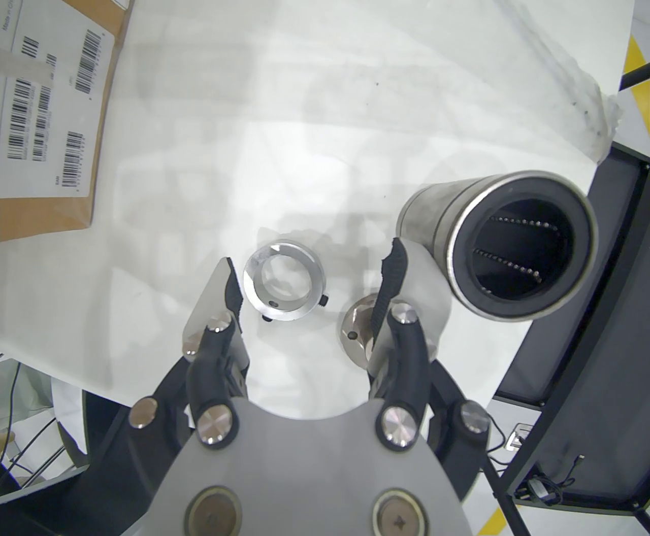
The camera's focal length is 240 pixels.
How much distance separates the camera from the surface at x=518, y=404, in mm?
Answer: 751 millimeters.
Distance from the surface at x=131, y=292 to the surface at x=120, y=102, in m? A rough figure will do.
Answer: 0.13 meters.
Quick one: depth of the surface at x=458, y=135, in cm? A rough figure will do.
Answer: 13 centimeters.
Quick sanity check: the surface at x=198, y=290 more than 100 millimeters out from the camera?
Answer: Yes.
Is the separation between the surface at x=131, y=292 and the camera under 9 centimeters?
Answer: No.
